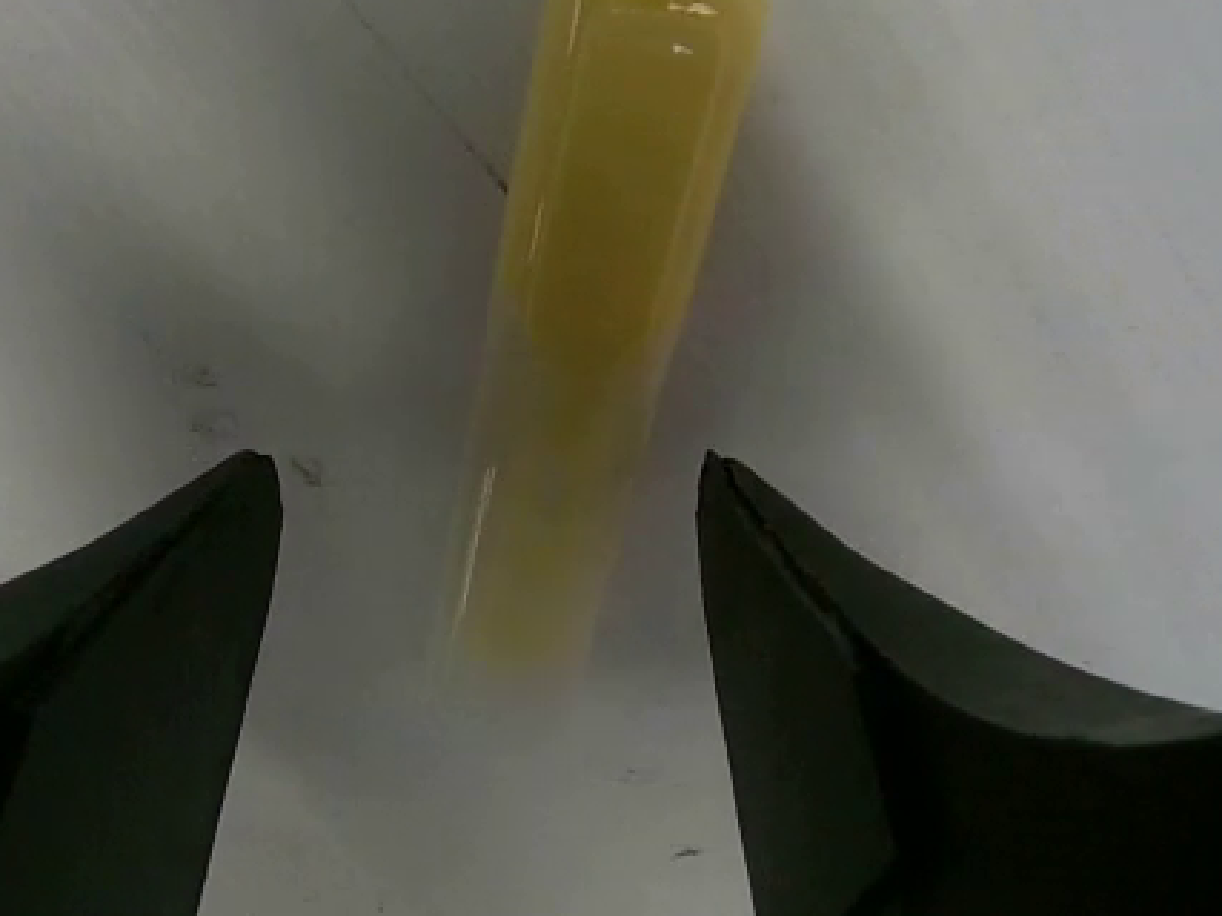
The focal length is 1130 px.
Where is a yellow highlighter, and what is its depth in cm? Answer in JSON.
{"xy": [651, 38], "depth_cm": 11.7}
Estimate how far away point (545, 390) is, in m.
0.142
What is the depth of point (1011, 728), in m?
0.060
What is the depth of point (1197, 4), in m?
0.123
